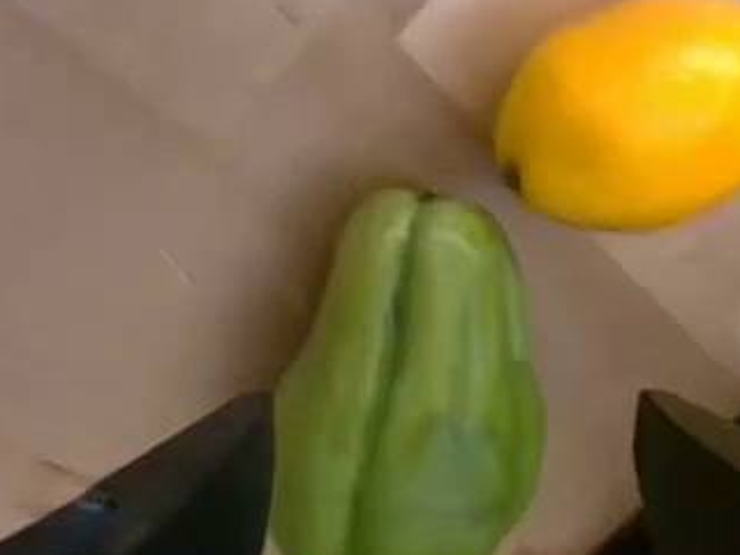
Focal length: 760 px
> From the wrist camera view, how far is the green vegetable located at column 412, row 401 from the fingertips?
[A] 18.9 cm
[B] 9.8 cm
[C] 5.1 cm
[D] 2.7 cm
[C] 5.1 cm
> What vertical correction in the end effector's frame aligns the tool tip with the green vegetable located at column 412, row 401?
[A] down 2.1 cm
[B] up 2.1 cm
[A] down 2.1 cm
